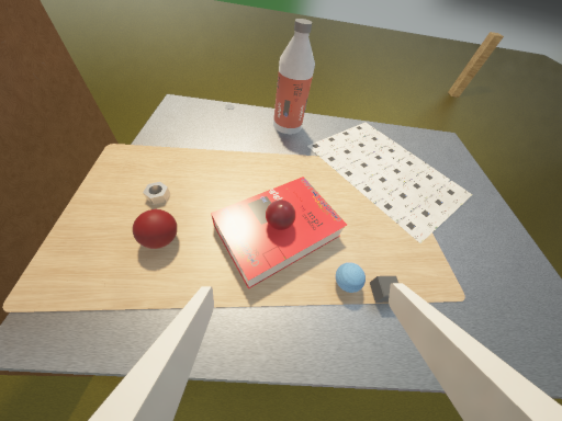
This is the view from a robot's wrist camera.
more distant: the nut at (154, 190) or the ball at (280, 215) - the nut
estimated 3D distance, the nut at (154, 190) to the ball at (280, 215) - 229 mm
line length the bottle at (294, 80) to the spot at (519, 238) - 516 mm
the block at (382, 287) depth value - 297 mm
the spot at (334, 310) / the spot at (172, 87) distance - 2111 mm
